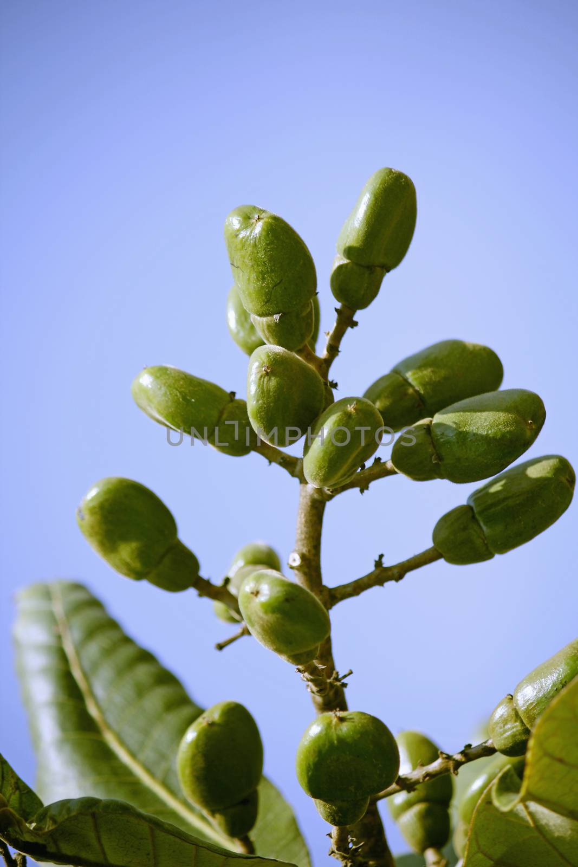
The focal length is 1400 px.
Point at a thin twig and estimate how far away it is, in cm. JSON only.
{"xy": [439, 768], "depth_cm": 28.5}
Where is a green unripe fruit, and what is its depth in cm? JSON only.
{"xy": [472, 437], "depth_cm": 27.7}
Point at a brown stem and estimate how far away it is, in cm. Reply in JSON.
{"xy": [326, 661], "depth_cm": 28.8}
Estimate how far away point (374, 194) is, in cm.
29.1
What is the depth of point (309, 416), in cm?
28.0
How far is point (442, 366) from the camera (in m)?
0.298
